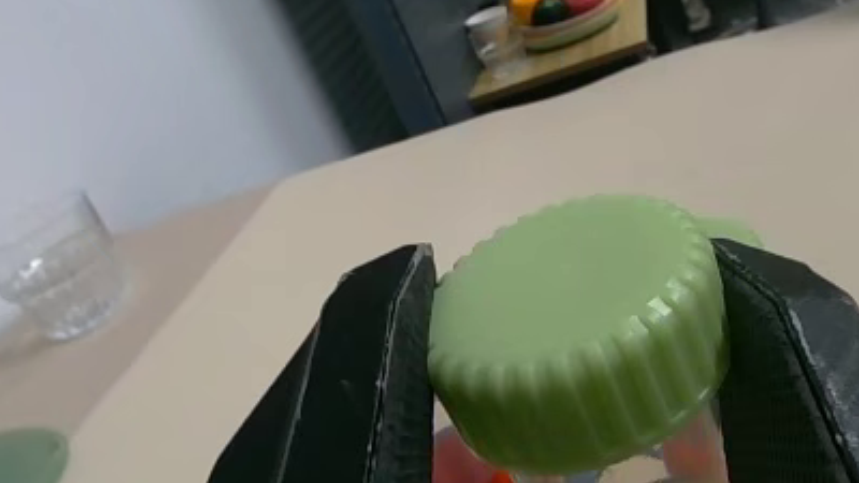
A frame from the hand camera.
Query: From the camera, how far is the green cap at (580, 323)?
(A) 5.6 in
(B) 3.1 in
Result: (B) 3.1 in
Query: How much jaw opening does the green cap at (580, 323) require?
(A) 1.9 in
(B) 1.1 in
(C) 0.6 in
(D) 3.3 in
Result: (B) 1.1 in
